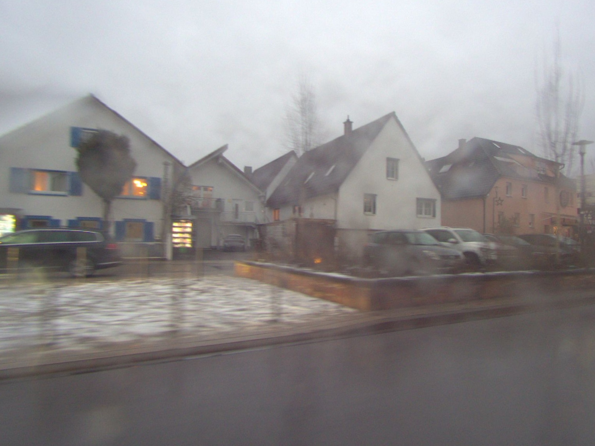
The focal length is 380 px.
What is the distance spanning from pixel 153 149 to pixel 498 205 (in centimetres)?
2909

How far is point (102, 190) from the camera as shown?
18.1m

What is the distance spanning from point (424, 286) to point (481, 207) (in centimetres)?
2979

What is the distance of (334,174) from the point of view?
25448 millimetres

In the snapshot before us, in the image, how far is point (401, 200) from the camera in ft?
85.6

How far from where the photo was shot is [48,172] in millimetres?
18966

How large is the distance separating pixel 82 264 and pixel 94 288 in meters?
1.35

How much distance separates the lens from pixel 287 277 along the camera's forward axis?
29.4ft

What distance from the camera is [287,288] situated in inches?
329

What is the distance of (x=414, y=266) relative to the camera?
7784mm

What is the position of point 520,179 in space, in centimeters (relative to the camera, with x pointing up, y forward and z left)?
(391, 3579, -2101)

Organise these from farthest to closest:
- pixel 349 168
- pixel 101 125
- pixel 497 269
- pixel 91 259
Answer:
pixel 349 168 → pixel 101 125 → pixel 91 259 → pixel 497 269

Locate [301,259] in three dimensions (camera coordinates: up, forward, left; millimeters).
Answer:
(-912, 9903, -117)

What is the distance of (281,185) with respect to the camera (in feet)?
115

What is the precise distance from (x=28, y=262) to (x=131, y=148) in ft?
34.3

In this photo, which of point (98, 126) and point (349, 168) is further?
point (349, 168)

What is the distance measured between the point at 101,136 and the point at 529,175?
119 feet

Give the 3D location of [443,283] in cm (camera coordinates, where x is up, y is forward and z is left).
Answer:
(-111, 724, -278)

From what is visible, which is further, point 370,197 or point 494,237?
point 370,197

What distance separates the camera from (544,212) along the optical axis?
37.7m

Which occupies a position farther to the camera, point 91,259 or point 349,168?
point 349,168

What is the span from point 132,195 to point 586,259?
63.8ft

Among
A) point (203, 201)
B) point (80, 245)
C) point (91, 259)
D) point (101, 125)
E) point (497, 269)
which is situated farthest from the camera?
point (203, 201)
